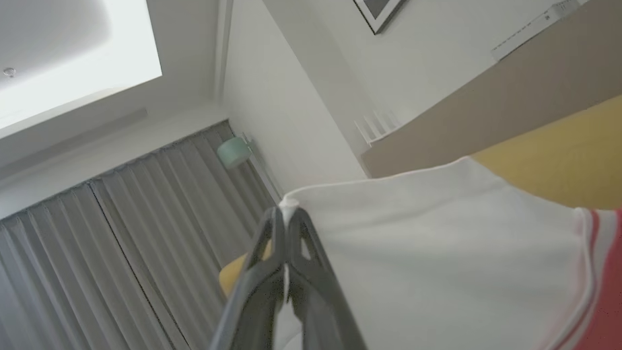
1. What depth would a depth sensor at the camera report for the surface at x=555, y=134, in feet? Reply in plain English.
Estimated at 2.4 feet.
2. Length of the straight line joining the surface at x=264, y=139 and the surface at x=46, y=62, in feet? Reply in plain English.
About 5.4 feet, straight-line.
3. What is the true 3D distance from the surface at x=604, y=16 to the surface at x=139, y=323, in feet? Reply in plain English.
~11.3 feet
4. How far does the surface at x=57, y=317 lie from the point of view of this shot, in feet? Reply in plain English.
About 8.5 feet from the camera.
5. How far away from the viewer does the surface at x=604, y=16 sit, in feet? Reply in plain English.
Depth: 2.5 feet.
